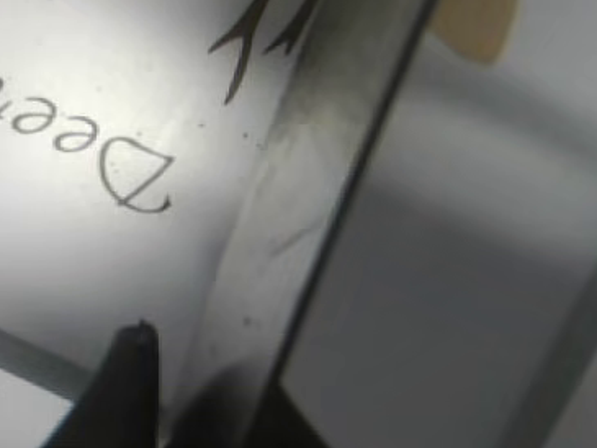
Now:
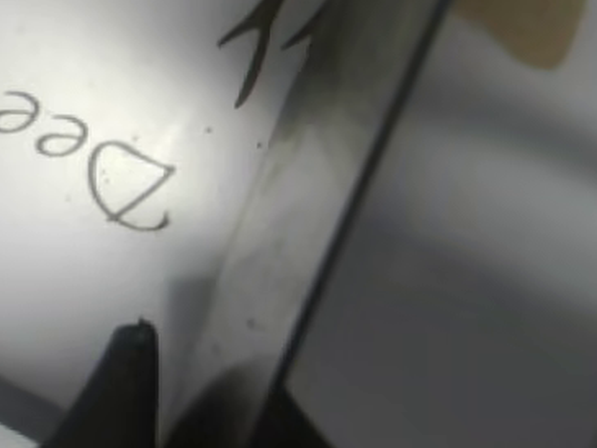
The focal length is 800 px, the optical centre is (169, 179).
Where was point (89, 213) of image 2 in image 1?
[100, 199]
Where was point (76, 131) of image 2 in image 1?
[87, 129]
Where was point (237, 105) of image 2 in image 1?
[226, 102]
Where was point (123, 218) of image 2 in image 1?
[130, 202]
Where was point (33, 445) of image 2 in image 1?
[58, 402]
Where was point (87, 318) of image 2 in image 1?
[102, 289]
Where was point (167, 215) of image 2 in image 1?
[168, 198]
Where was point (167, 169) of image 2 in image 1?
[167, 159]
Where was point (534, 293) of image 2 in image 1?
[480, 253]
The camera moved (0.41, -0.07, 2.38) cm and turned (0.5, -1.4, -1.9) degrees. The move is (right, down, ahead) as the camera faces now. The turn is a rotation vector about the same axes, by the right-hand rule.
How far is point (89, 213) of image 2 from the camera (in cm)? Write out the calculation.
In image 1: (100, 199)
Lens distortion: small
Without the rotation = (100, 199) rotated by (-0.5, 1.4, 1.9) degrees = (119, 204)
Disparity in x = 119 − 89 = 30 px
Pixels from centre = 119 − 169 = -50 px
Depth = (focal length × move right − pixels from centre × move ahead) / disparity = (800 × 0.41 − (-50) × 2.38) / 30 = (328 − (-119)) / 30 = 447 / 30 = 14.9 cm
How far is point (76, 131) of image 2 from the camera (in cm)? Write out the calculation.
In image 1: (87, 129)
Lens distortion: small
Without the rotation = (87, 129) rotated by (-0.5, 1.4, 1.9) degrees = (108, 134)
Disparity in x = 108 − 76 = 32 px
Pixels from centre = 108 − 169 = -61 px
Depth = (focal length × move right − pixels from centre × move ahead) / disparity = (800 × 0.41 − (-61) × 2.38) / 32 = (328 − (-145.18)) / 32 = 473.18 / 32 = 14.8 cm
